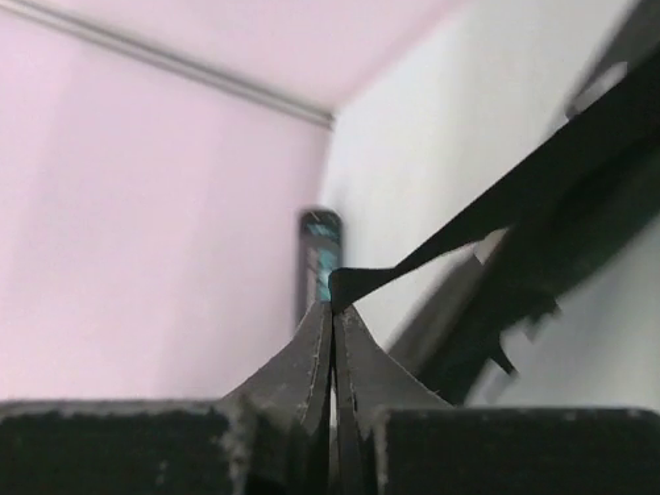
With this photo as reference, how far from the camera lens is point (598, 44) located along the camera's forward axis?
39.9cm

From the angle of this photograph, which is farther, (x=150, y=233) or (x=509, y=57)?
(x=150, y=233)

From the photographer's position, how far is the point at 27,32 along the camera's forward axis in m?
0.831

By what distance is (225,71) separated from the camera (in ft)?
2.993

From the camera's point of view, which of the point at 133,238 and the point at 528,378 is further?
the point at 133,238

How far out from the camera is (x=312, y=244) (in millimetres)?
734

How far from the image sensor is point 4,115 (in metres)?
0.803

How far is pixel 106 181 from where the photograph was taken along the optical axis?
0.842 metres

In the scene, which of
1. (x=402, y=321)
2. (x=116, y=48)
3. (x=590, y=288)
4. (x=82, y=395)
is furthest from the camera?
(x=116, y=48)

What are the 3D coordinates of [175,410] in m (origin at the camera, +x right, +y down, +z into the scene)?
(-0.010, 0.011, 0.035)

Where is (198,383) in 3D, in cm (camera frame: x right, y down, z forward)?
(-21.8, 22.6, 85.0)

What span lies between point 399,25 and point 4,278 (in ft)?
2.242

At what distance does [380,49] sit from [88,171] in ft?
1.634

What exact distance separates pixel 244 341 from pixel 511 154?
0.576 meters

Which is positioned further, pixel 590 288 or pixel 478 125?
pixel 478 125

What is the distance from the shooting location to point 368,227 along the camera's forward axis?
27.76 inches

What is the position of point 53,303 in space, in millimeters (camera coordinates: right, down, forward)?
(-426, 86, 793)

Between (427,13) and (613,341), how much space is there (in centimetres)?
49.8

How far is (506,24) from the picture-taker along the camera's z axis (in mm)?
520

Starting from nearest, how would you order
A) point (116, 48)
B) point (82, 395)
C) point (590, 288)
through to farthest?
point (590, 288) < point (82, 395) < point (116, 48)

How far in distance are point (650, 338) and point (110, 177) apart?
79.3 cm

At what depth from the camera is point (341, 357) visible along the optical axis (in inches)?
3.95

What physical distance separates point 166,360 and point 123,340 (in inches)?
2.95
